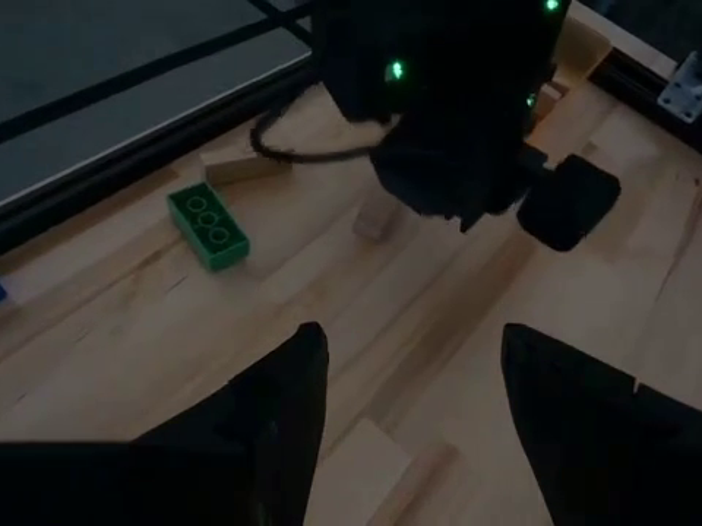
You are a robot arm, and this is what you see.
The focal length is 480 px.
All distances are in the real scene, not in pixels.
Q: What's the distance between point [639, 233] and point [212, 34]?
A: approximately 177.1 centimeters
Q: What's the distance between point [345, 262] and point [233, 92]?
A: approximately 19.4 centimeters
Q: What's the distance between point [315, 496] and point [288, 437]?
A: approximately 23.7 centimeters
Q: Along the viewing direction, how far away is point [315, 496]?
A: approximately 28.1 centimeters
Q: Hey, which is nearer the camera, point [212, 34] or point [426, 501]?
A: point [426, 501]
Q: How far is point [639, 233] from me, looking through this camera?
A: approximately 46.1 centimeters
